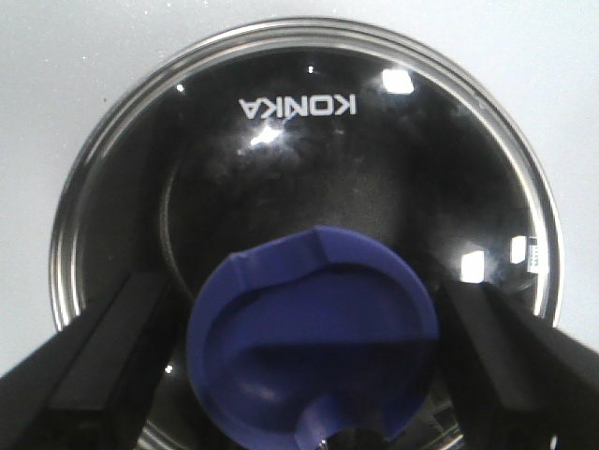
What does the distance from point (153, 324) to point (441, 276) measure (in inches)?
4.30

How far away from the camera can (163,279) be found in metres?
0.10

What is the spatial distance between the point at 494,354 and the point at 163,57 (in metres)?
0.20

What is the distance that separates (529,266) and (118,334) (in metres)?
0.13

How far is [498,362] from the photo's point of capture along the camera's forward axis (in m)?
0.08

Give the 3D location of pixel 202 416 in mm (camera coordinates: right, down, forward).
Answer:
(-36, 78, 171)

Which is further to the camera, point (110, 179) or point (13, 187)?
point (13, 187)

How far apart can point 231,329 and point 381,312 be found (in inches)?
1.39

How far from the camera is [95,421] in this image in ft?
0.22

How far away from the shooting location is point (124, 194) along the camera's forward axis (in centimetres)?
15.8

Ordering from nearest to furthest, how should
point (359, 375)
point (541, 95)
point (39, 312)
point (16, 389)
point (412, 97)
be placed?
point (16, 389) → point (359, 375) → point (412, 97) → point (541, 95) → point (39, 312)

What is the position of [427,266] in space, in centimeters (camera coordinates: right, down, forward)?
(4.6, 2.3, 16.8)

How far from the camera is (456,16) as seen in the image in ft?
0.73

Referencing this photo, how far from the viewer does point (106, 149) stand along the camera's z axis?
149 mm

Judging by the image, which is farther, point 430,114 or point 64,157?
point 64,157

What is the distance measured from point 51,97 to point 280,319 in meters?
0.19

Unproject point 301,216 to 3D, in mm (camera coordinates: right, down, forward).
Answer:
(1, 4, 169)

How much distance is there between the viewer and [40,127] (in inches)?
9.18

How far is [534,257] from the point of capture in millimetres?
151

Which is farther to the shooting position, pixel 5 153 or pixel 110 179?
pixel 5 153

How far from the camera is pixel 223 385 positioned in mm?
109

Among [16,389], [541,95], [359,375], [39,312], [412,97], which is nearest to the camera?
[16,389]

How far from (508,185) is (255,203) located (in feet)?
0.28
